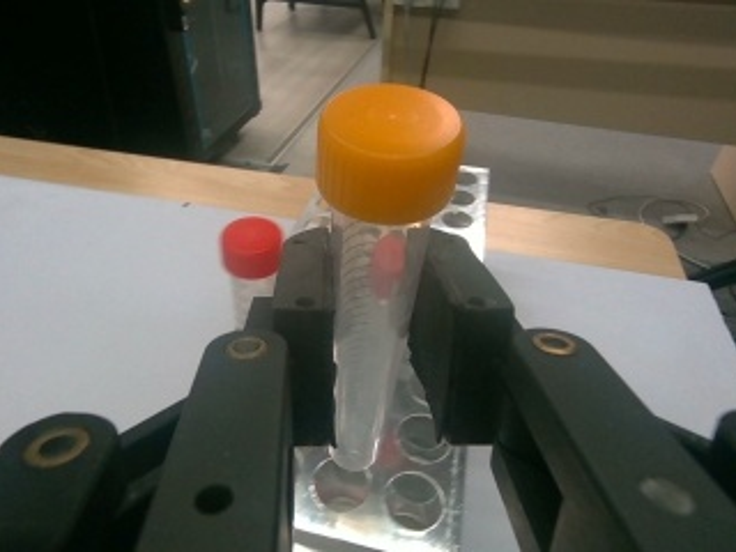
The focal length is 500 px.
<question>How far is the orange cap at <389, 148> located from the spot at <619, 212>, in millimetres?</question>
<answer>1844 millimetres.</answer>
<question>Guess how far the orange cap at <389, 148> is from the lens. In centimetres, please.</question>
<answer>6.3 centimetres.</answer>
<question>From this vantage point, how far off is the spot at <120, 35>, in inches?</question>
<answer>51.0 inches.</answer>
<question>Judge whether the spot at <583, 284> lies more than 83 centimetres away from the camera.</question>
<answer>No.</answer>
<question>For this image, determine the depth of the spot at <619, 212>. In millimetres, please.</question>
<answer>1701 millimetres.</answer>
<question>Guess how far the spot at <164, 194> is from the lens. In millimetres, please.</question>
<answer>461 millimetres.</answer>
